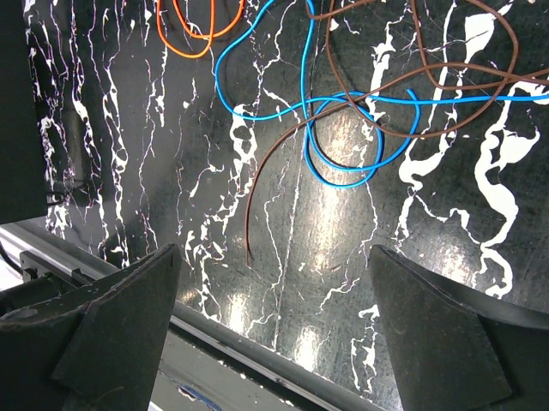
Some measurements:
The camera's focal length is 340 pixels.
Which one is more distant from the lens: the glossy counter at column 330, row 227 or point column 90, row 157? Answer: point column 90, row 157
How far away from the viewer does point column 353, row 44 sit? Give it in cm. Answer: 20.0
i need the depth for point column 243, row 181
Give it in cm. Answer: 26.7
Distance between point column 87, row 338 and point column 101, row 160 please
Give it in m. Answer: 0.329
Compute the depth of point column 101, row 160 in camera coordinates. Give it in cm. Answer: 36.0
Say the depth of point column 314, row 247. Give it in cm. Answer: 24.7
